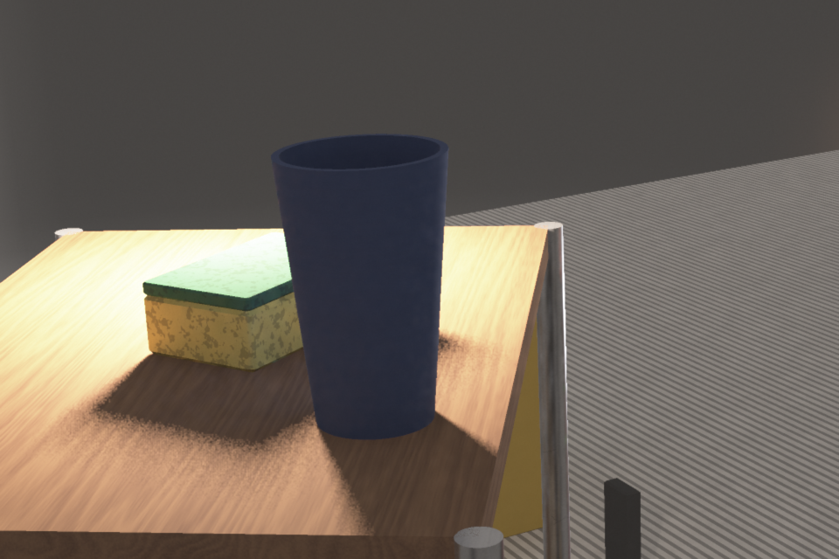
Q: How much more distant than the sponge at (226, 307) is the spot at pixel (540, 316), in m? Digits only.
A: 0.229
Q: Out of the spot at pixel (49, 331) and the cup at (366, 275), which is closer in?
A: cup at (366, 275)
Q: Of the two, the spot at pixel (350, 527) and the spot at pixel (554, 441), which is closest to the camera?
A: spot at pixel (350, 527)
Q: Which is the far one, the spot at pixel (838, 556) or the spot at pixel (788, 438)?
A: spot at pixel (788, 438)
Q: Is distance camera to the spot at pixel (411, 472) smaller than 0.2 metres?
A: No
